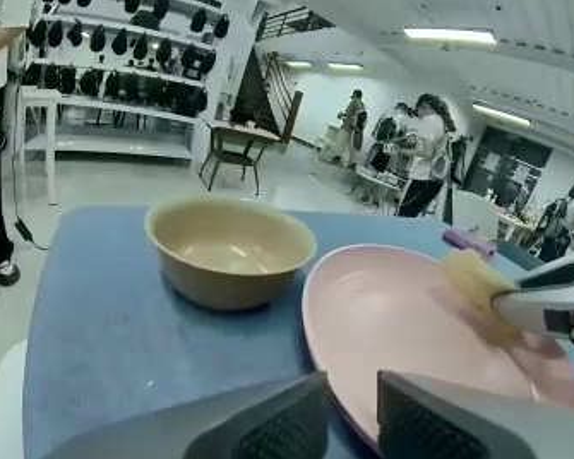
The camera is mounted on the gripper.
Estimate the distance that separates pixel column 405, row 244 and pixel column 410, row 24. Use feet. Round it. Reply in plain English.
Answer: The estimated distance from pixel column 410, row 24 to pixel column 405, row 244 is 13 feet.
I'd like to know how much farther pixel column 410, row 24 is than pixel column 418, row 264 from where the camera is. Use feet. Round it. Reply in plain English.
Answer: Pixel column 410, row 24 is more remote from the camera than pixel column 418, row 264 by 8 feet.
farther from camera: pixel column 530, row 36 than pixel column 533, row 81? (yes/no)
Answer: No
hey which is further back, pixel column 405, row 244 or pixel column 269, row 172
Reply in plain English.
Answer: Of pixel column 405, row 244 and pixel column 269, row 172, the one with the larger depth is pixel column 269, row 172.
